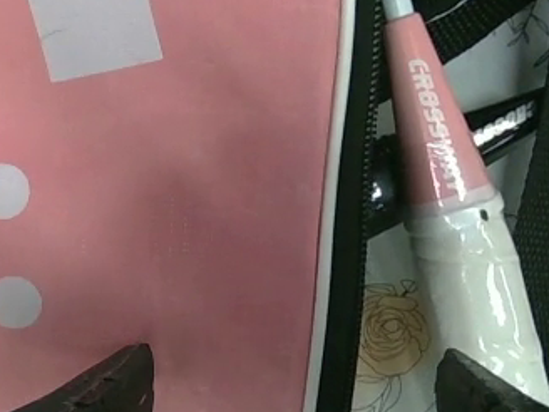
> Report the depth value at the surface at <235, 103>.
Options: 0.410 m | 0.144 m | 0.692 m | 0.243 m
0.144 m
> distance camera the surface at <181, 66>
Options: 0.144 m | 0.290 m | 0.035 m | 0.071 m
0.144 m
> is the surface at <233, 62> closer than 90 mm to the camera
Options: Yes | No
No
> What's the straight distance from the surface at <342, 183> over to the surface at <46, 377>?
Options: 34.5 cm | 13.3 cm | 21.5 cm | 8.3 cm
8.3 cm
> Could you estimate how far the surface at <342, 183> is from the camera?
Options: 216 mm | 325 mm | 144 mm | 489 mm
144 mm
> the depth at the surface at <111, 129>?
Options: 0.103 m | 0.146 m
0.146 m
